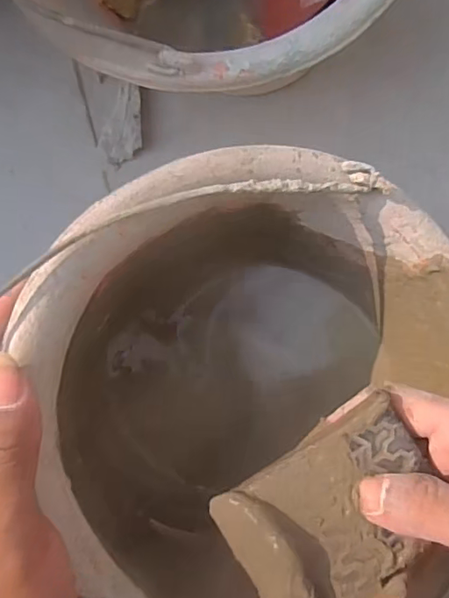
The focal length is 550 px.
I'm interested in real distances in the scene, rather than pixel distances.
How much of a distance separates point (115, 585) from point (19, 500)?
6.8 cm

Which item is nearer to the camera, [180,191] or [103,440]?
[180,191]

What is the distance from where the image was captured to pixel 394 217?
0.923 feet

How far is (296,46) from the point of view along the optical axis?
0.900 ft

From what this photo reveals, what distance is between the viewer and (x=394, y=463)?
0.227 metres

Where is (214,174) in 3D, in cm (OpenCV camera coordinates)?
(-0.4, -5.6, 24.6)

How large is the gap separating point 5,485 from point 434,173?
0.363 metres

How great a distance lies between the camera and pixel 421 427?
22.9 centimetres

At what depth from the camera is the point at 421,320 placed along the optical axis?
31.7 cm

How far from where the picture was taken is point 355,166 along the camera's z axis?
0.868 ft

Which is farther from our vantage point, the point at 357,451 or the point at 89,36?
the point at 89,36

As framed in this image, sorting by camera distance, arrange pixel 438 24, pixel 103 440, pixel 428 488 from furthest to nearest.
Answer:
pixel 438 24, pixel 103 440, pixel 428 488

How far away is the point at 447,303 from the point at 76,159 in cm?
32.9

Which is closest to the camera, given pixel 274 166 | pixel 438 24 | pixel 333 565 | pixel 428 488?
pixel 428 488

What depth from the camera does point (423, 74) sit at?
417 millimetres

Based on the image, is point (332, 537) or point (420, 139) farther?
point (420, 139)

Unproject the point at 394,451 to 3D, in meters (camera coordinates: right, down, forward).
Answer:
(0.072, 0.064, 0.227)

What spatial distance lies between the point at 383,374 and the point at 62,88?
0.355 m

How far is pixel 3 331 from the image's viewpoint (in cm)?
22.0

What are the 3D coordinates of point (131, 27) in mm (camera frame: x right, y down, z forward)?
(-67, -199, 405)

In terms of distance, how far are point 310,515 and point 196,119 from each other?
12.72 inches

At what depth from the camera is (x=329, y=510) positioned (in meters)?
0.224

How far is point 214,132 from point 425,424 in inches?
11.80
